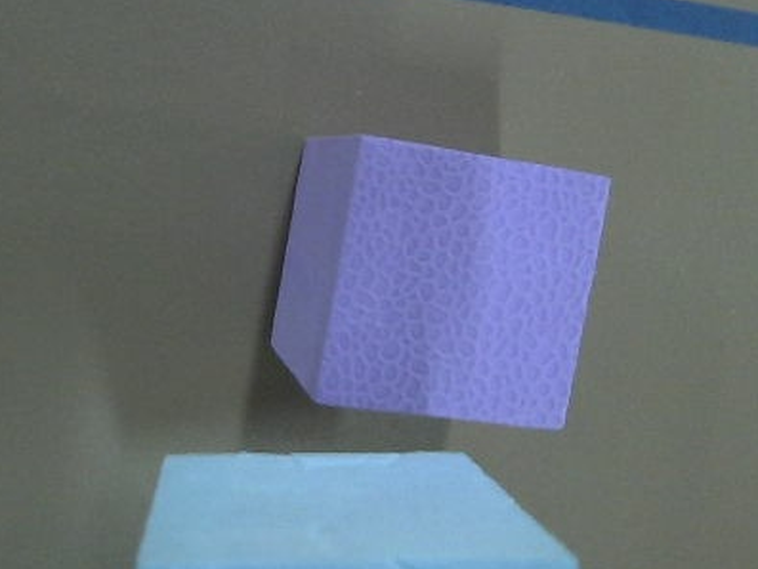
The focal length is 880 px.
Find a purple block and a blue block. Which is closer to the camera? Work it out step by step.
Purple block: at (438, 268), depth ~ 19.7 cm
Blue block: at (293, 568), depth ~ 12.0 cm
Comparison: 12.0 < 19.7
Closer: blue block
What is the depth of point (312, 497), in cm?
14.4
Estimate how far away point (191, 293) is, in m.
0.249
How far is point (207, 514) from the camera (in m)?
0.136
